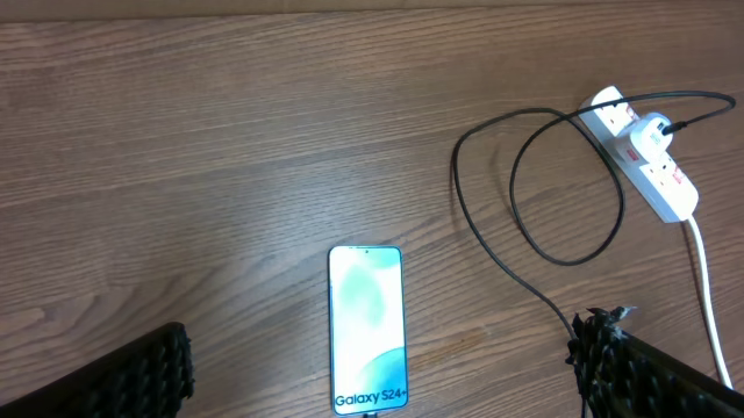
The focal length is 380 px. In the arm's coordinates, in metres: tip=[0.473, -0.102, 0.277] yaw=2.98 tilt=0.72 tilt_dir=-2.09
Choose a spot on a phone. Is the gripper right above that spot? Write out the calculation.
Phone: at (365, 267)
Going straight down, the gripper lands at: (282, 302)
Error right in the image: about 0.079 m
Error up in the image: about 0.035 m
Image right, in the arm's axes = (cos(yaw), sin(yaw)) = (cos(2.98), sin(2.98)) = (-0.987, 0.161)
Image up, in the arm's axes = (-sin(yaw), cos(yaw)) = (-0.161, -0.987)
Move = error right * image right + error up * image up = 0.079 * (-0.987, 0.161) + 0.035 * (-0.161, -0.987) = (-0.084, -0.022) m
Target = tip + move = (0.473, -0.102) + (-0.084, -0.022) = (0.389, -0.124) m
Distance to move = sqrt((-0.084)^2 + (-0.022)^2) = 0.087 m
Lined up (within 0.02 m)? 0.087 >= 0.02, so no
